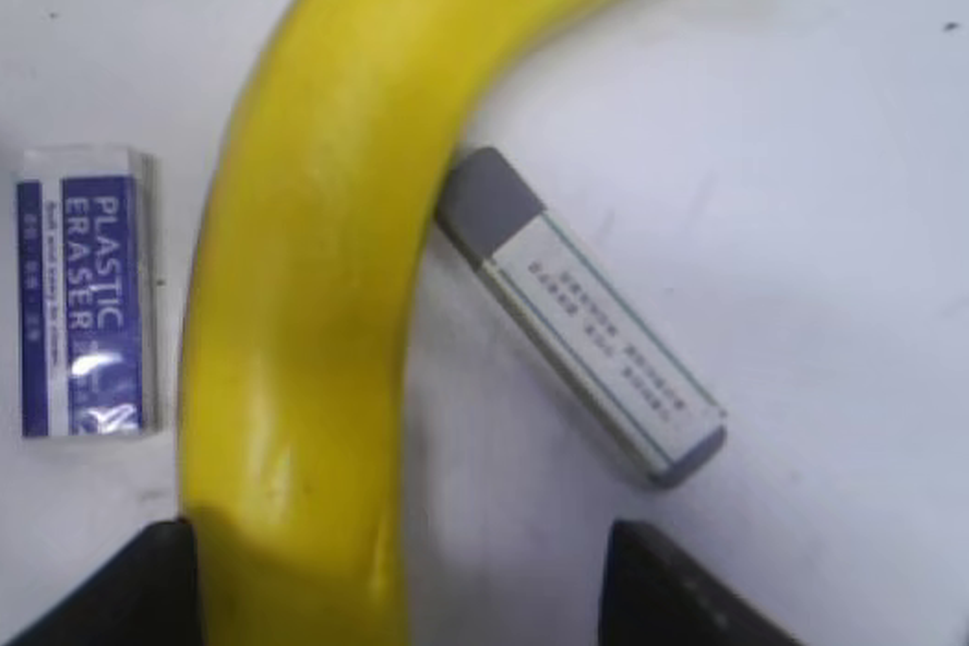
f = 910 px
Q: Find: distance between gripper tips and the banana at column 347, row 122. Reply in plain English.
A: Right now, the banana at column 347, row 122 is 0.065 m from the gripper tips.
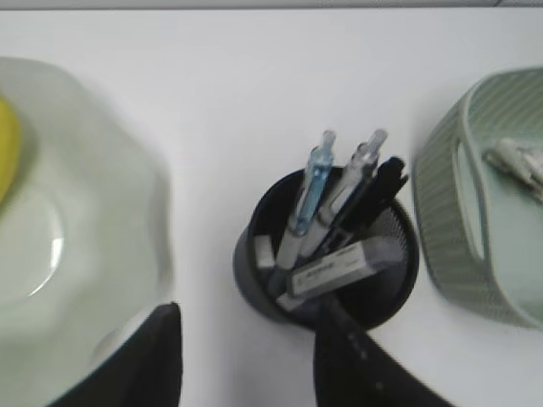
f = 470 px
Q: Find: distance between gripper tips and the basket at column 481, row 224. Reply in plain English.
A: Right now, the basket at column 481, row 224 is 0.174 m from the gripper tips.
